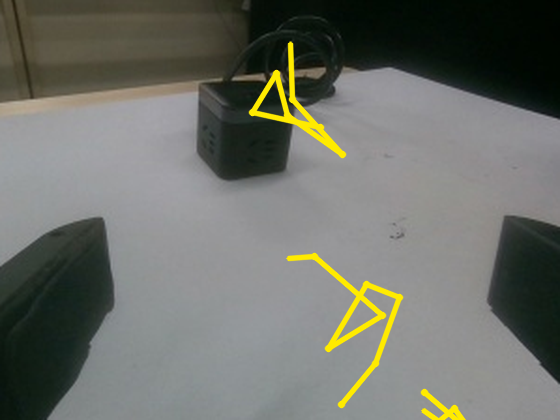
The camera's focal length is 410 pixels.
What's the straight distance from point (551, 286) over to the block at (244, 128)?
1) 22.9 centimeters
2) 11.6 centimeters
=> 1
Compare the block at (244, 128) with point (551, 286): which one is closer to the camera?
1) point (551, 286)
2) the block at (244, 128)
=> 1
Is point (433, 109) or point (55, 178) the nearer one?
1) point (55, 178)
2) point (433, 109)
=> 1
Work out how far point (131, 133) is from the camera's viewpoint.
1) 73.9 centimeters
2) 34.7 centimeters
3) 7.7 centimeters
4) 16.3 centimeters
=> 2
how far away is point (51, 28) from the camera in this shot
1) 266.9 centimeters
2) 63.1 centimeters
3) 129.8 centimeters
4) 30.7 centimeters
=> 3
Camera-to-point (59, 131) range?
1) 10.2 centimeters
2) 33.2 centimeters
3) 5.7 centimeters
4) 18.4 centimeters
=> 2
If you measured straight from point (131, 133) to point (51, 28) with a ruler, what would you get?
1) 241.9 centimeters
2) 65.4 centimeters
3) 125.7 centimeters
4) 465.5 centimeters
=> 3
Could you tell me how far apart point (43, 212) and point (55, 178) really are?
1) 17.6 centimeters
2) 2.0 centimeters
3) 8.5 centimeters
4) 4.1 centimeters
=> 4
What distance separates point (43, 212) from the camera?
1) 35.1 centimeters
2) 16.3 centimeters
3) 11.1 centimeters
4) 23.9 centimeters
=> 4
